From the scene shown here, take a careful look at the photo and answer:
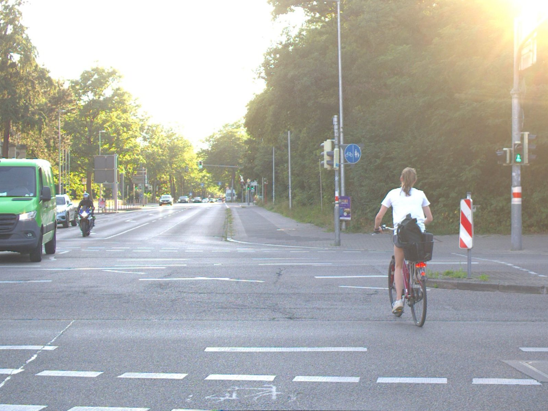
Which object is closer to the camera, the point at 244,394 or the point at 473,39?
the point at 244,394

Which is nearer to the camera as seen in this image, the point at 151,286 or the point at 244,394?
the point at 244,394

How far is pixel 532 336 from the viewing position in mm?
12437

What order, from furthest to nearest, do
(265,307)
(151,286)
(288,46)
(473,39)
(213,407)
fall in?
(288,46), (473,39), (151,286), (265,307), (213,407)

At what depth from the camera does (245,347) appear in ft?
37.9

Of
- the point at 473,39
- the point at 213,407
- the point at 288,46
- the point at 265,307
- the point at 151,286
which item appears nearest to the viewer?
the point at 213,407

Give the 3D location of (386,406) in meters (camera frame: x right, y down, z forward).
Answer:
(0.80, 1.43, 8.38)

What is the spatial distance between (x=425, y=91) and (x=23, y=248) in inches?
997

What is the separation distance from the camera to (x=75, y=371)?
10.2 m

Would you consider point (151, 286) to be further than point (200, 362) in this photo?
Yes

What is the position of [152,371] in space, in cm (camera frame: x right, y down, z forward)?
(-104, 141, 1007)

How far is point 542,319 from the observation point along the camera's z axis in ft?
46.6

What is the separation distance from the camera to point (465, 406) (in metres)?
8.36

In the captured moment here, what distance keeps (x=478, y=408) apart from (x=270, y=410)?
1468 millimetres

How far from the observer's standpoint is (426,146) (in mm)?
40870

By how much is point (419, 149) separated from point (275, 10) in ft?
39.8

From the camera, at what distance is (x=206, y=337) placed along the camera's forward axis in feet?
40.6

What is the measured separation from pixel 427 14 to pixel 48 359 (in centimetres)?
3258

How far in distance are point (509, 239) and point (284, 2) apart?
52.0 ft

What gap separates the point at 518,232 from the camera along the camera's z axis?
3789cm

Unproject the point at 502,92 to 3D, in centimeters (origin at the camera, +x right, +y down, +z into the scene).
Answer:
(730, -358, 3733)

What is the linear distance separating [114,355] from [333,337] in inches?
94.4

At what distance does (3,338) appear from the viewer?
12339 mm
